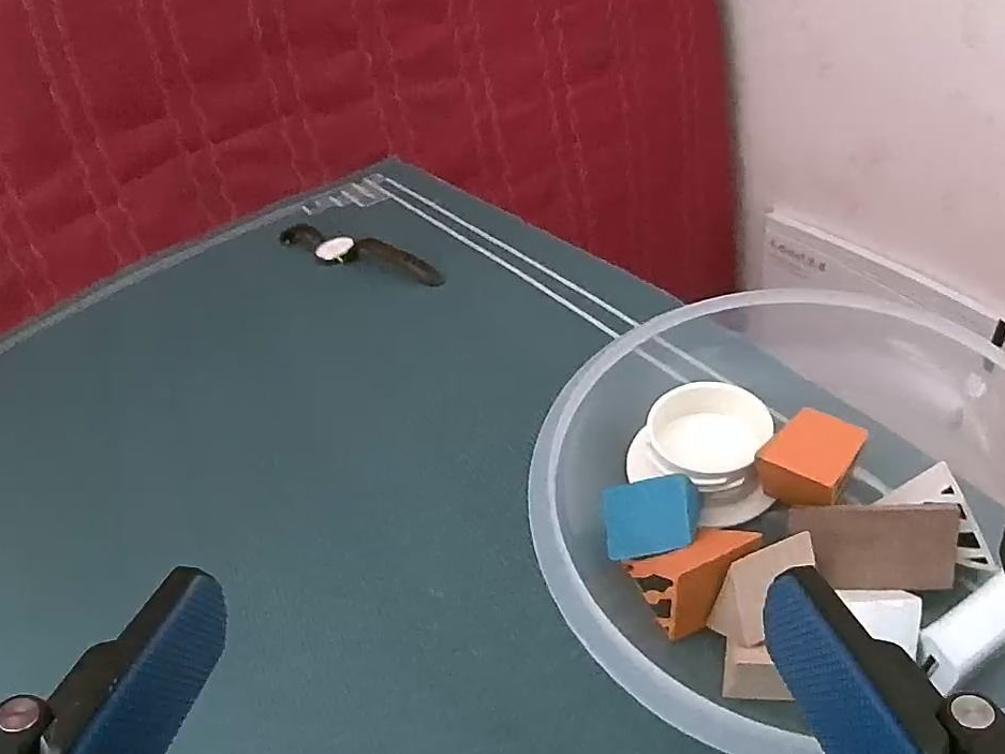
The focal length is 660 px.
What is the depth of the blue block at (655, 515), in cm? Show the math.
Actual size ~ 3.3 cm
Endpoints: (604, 526), (700, 507)
Size in the image = sqrt((700 - 604)**2 + (526 - 507)**2) = 98 px
Distance from the camera = focal length * actual size / size in the image = 660 * 3.3 / 98 = 22.2 cm
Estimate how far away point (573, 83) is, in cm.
71.7
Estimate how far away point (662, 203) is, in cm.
86.6
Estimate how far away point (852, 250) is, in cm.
79.2
